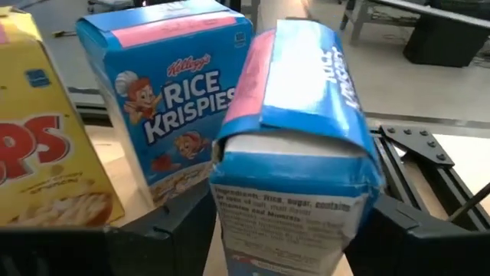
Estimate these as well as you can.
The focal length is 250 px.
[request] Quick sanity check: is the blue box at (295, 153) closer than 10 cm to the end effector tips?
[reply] yep
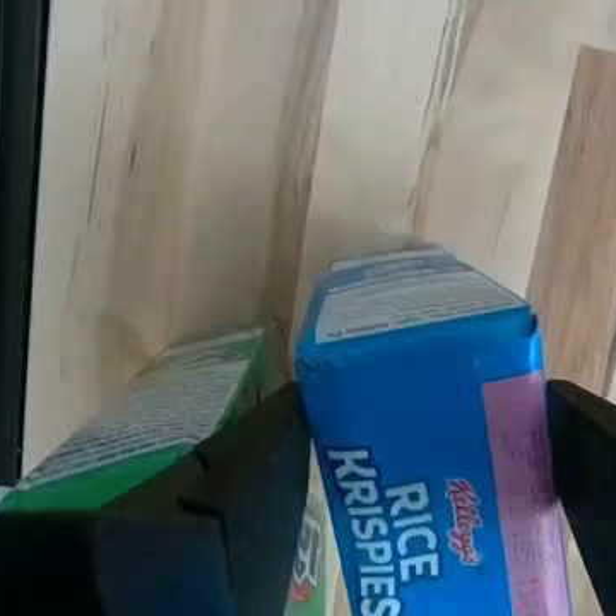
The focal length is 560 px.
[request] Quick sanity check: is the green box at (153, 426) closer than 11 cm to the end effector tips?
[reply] yep
